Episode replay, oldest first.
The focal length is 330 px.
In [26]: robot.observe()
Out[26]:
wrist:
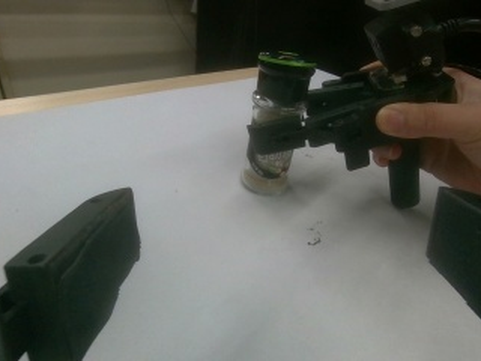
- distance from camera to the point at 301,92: 23 cm
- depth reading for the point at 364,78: 25 cm
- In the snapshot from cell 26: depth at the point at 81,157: 29 cm
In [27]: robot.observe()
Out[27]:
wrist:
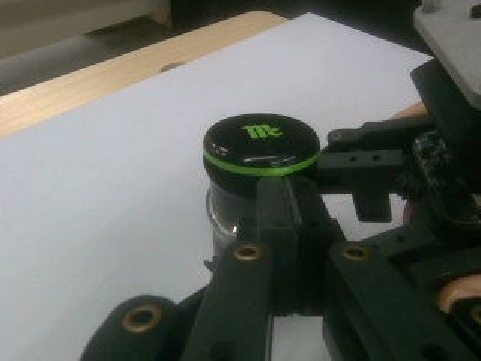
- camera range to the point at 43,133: 28 cm
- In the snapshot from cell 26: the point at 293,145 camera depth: 23 cm
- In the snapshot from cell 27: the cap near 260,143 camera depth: 10 cm
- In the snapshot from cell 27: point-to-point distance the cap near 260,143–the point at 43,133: 25 cm
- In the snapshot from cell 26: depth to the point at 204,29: 163 cm
